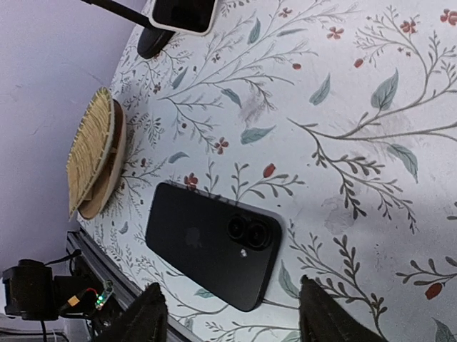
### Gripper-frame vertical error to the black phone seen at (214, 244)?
4.1 centimeters down

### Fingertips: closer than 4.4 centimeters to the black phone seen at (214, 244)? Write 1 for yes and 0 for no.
0

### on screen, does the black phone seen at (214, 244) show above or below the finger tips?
above

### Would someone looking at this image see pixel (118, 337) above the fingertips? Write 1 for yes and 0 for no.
0

